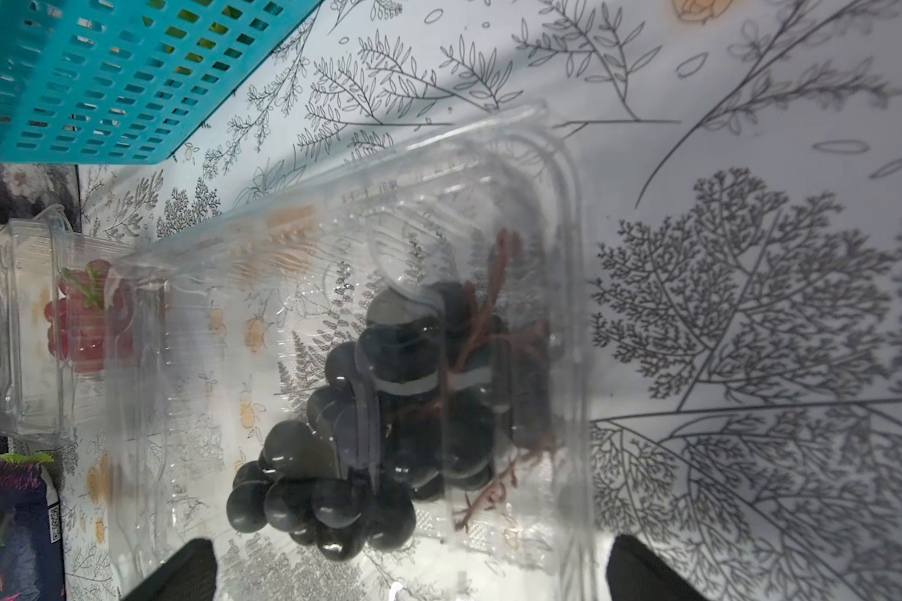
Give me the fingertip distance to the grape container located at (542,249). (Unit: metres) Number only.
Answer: 0.095
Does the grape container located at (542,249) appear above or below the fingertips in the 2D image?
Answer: above
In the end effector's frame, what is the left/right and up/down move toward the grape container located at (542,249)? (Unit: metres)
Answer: 0.043 to the right and 0.051 up
